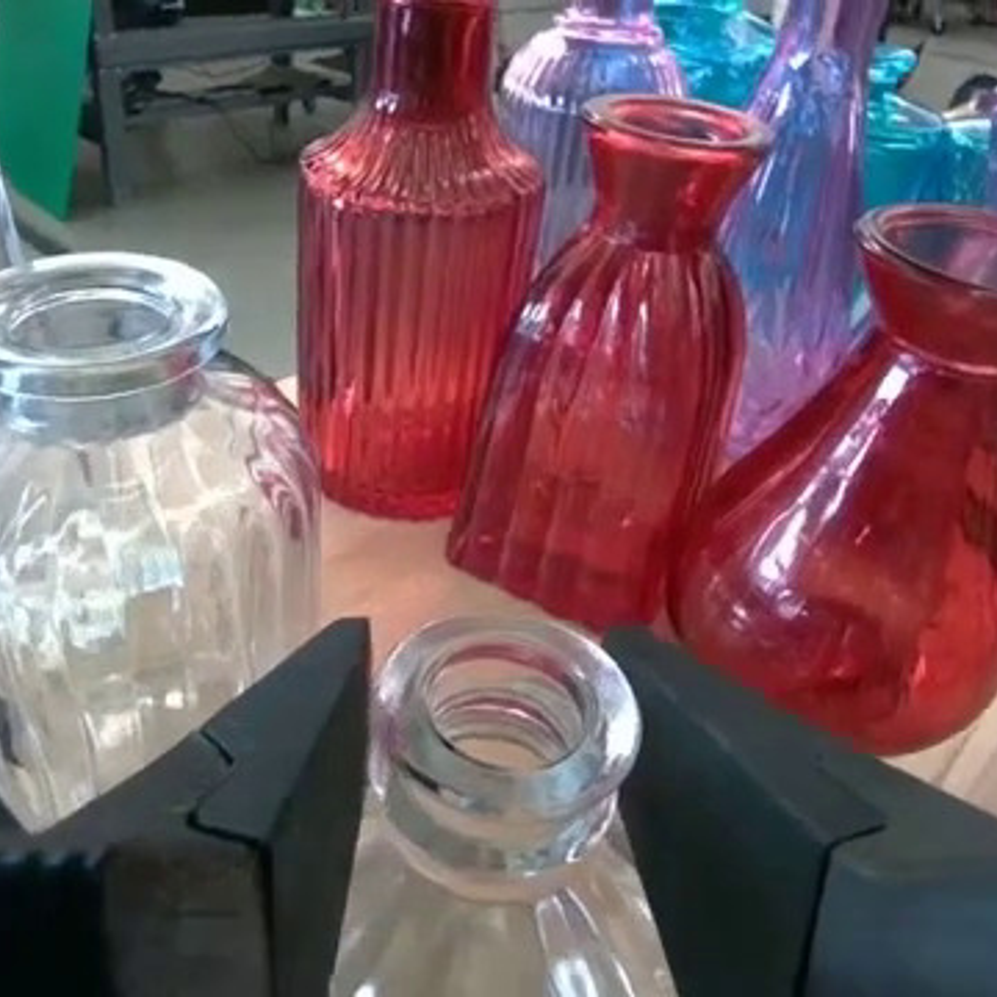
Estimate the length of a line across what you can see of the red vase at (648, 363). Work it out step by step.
Actual size ≈ 4.9 cm
Opposite edges: (518, 320), (733, 392)
Apparent size = √((733 − 518)² + (392 − 320)²) = 227 px
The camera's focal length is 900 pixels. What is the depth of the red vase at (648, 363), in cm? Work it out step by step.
Distance = focal length × actual size / apparent size = 900 × 4.9 / 227 = 19.4 cm
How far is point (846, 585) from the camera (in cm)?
16.9
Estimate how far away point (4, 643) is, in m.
0.115
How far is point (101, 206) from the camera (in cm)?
316.6
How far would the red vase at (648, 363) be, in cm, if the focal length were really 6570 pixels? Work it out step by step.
Distance = focal length × actual size / apparent size = 6570 × 4.9 / 227 = 141.8 cm
